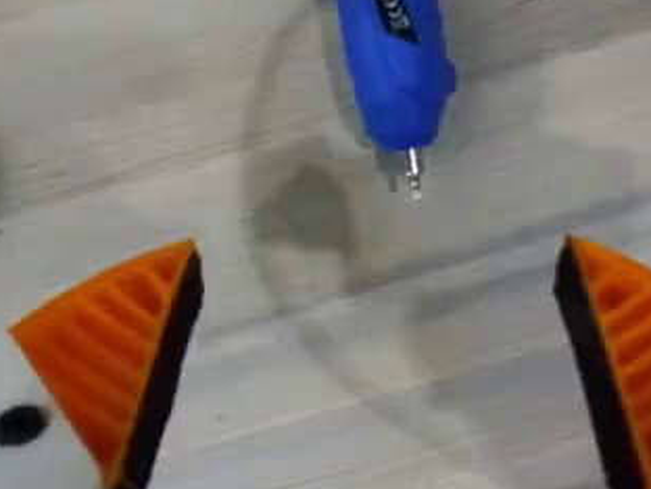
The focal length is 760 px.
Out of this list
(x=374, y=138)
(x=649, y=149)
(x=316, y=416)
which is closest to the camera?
(x=374, y=138)

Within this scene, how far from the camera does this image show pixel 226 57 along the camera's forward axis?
1.236 ft

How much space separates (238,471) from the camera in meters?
0.42

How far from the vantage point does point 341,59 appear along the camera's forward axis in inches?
14.81

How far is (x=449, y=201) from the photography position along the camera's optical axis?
38.8cm

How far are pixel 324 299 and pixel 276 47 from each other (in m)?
0.13

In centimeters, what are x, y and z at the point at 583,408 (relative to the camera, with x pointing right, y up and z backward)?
(13.9, -8.9, -40.8)

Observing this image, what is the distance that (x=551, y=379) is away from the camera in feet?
1.33

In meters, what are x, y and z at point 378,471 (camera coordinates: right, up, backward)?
(0.029, -0.123, -0.416)

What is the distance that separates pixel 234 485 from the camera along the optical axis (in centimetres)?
41.8

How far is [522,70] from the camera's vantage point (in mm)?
376

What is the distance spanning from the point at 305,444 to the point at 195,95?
0.19 m

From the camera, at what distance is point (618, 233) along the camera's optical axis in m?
0.39

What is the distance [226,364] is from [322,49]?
170 millimetres

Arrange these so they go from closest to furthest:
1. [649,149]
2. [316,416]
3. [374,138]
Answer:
[374,138] → [649,149] → [316,416]

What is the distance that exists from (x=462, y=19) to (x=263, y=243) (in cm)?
15.0

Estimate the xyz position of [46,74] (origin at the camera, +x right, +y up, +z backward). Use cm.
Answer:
(-13.6, 8.4, -37.9)

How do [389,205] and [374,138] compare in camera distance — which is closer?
[374,138]

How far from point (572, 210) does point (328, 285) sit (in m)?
0.13

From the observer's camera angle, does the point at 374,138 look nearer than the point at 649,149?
Yes

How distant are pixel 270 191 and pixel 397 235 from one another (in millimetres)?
69

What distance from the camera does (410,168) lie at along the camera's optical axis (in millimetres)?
375
